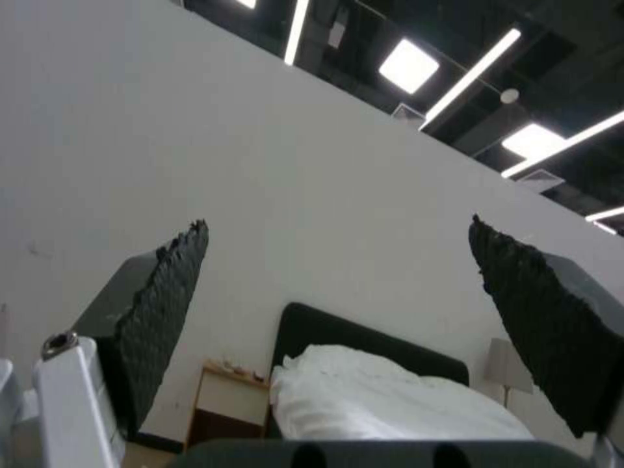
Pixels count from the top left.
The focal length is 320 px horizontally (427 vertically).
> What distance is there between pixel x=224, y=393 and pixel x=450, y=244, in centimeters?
The estimated distance from pixel x=450, y=244 to pixel x=224, y=393 is 191.3 centimeters.
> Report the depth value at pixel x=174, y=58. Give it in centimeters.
The estimated depth of pixel x=174, y=58 from the camera is 215.7 centimeters.
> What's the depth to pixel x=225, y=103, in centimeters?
Looking through the camera, pixel x=225, y=103 is about 221.0 centimeters away.
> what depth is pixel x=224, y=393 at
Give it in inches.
The distance from the camera to pixel x=224, y=393 is 66.7 inches.
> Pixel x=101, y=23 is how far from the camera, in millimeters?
The range from the camera to pixel x=101, y=23 is 2063 millimeters.
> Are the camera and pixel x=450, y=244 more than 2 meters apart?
yes
